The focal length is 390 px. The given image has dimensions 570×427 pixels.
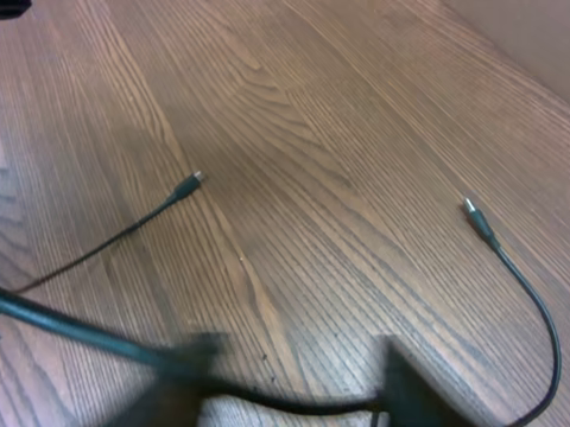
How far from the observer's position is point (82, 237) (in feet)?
1.165

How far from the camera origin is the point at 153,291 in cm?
32.8

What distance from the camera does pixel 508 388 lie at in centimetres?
27.6

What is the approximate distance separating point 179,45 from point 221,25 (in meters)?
0.059

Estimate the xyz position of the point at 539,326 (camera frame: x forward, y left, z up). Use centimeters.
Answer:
(29.5, -20.1, -9.0)

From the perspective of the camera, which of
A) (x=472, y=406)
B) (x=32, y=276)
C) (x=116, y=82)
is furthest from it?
(x=116, y=82)

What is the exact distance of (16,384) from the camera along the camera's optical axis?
0.986ft

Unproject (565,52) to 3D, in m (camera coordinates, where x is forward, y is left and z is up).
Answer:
(0.379, -0.287, 0.164)

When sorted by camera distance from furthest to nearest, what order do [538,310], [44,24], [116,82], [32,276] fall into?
[44,24]
[116,82]
[32,276]
[538,310]

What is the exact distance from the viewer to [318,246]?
1.109 feet

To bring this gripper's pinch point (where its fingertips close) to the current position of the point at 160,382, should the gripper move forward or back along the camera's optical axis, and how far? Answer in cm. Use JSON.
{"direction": "back", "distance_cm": 2.5}

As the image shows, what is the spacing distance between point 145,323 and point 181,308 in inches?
1.17

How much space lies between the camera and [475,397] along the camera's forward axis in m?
0.275

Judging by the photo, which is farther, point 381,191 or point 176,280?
point 381,191

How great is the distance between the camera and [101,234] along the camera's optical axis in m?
0.356

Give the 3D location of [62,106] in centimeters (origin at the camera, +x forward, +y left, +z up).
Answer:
(43.4, 24.6, 11.9)

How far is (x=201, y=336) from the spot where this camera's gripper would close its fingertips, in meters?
0.233

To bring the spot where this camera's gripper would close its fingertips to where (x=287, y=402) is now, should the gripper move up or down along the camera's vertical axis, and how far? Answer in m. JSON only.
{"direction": "down", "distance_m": 0.105}

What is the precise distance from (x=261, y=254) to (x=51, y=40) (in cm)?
39.8

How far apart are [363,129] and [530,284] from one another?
0.207 m

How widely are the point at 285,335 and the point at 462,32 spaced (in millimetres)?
411

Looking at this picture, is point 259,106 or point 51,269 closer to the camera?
point 51,269

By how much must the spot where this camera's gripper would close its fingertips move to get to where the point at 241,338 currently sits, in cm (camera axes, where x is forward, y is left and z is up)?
(21.0, 3.7, -6.4)

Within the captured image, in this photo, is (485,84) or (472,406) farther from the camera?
(485,84)

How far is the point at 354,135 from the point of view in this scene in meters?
0.391

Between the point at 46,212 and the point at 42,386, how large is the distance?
15.5cm

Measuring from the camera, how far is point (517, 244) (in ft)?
1.074
